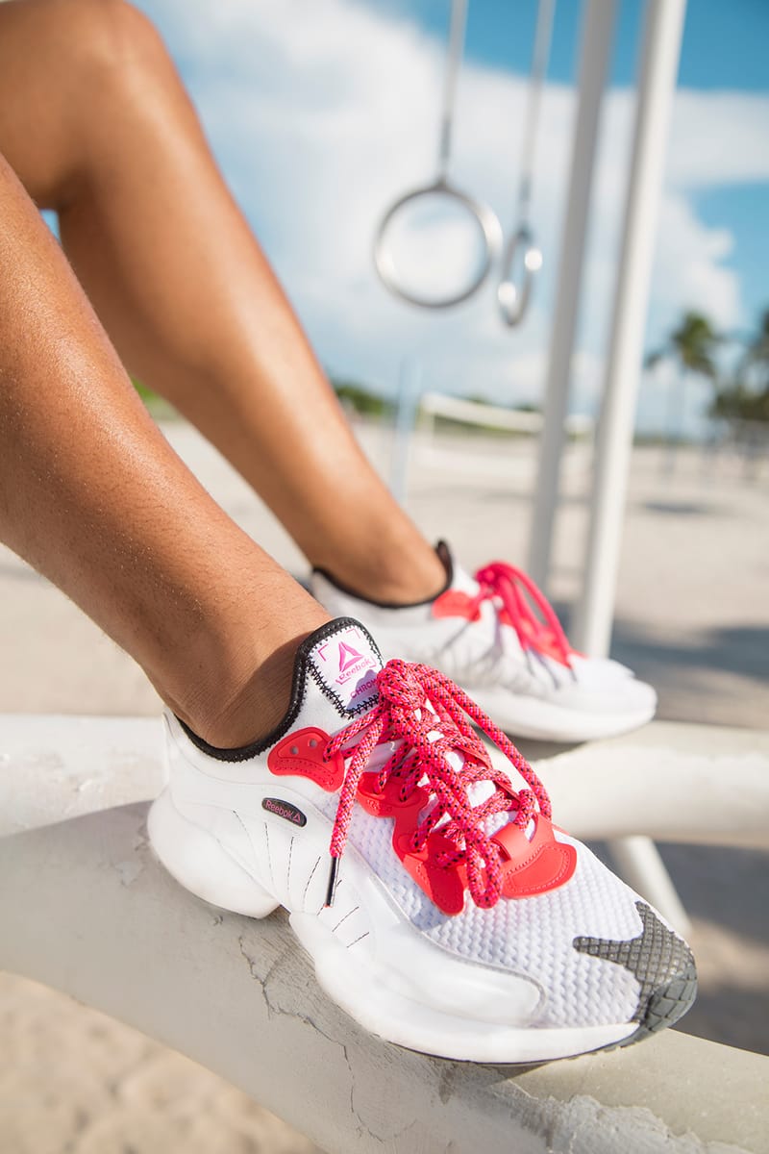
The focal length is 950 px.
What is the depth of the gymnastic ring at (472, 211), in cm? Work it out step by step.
Edges: (437, 177), (437, 311)
True span across the view ~ 25.9 cm
Span in the image = 311 - 177 = 134 px
Distance = focal length * true span / span in the image = 950 * 25.9 / 134 = 183.6 cm
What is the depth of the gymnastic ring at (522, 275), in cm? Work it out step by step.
Edges: (528, 225), (506, 327)
True span across the view ~ 20.3 cm
Span in the image = sqrt((528 - 506)**2 + (327 - 225)**2) = 104 px
Distance = focal length * true span / span in the image = 950 * 20.3 / 104 = 185.4 cm
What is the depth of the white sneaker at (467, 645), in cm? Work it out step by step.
Edges: (319, 569), (598, 739)
True span across the view ~ 31.4 cm
Span in the image = sqrt((598 - 319)**2 + (739 - 569)**2) = 327 px
Distance = focal length * true span / span in the image = 950 * 31.4 / 327 = 91.2 cm
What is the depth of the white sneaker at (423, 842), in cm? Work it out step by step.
Edges: (302, 643), (680, 1021)
True span across the view ~ 31.7 cm
Span in the image = sqrt((680 - 302)**2 + (1021 - 643)**2) = 535 px
Distance = focal length * true span / span in the image = 950 * 31.7 / 535 = 56.3 cm
